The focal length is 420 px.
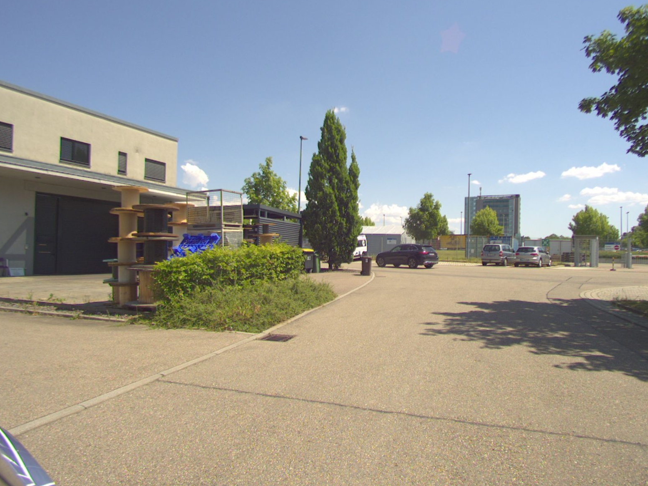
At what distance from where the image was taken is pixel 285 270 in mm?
11624

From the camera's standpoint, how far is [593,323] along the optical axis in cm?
771

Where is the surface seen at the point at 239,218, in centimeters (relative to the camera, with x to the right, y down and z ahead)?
(-226, -65, 1135)

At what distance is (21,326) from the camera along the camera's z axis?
847 cm

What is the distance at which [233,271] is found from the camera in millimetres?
9707

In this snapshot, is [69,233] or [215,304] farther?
[69,233]

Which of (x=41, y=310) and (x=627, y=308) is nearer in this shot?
(x=627, y=308)

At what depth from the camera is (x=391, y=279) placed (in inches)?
766

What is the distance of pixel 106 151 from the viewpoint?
2512 cm

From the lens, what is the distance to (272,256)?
36.9 ft

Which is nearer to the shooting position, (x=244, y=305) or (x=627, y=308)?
(x=244, y=305)

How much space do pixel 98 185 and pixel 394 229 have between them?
137ft

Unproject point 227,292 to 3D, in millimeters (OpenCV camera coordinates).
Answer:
(-1996, 999, 8689)

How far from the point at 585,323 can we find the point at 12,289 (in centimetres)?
1778

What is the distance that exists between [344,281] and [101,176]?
13.6 m

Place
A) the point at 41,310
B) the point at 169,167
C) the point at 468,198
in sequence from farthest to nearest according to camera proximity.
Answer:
the point at 468,198
the point at 169,167
the point at 41,310

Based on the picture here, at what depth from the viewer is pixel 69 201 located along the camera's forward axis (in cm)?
2355

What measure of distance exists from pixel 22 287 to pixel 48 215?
26.0 feet

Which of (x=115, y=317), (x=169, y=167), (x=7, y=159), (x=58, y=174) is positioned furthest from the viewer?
(x=169, y=167)

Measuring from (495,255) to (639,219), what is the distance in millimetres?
61666

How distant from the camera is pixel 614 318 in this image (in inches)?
321

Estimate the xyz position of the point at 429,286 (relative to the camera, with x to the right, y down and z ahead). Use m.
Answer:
(4.03, 1.61, 15.68)

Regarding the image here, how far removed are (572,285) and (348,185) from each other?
12464 mm
